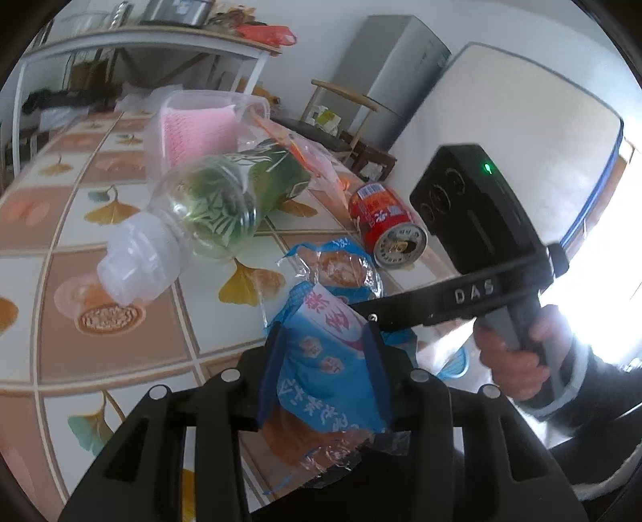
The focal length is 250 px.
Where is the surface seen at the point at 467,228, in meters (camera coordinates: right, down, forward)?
(0.099, -0.028, 0.144)

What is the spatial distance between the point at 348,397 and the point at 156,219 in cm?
12.2

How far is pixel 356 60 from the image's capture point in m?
1.47

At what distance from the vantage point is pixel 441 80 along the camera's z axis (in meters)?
1.33

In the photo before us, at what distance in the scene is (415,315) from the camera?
0.12m

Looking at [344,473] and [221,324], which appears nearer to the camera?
[344,473]

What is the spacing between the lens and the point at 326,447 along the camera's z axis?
0.339 ft

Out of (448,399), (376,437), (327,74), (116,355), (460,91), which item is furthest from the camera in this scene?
(327,74)

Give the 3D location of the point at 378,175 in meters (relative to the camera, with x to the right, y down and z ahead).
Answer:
(0.380, -0.622, 1.500)

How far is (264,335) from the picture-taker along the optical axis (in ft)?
0.45

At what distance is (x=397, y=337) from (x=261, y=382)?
0.08 metres

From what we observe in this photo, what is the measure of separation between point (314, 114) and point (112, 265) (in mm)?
2185

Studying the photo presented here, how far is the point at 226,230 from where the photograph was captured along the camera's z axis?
12.4 centimetres

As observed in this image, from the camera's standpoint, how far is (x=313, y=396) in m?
0.11

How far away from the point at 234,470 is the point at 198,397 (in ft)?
0.10

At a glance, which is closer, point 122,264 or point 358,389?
point 122,264

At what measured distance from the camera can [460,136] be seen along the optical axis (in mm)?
1287
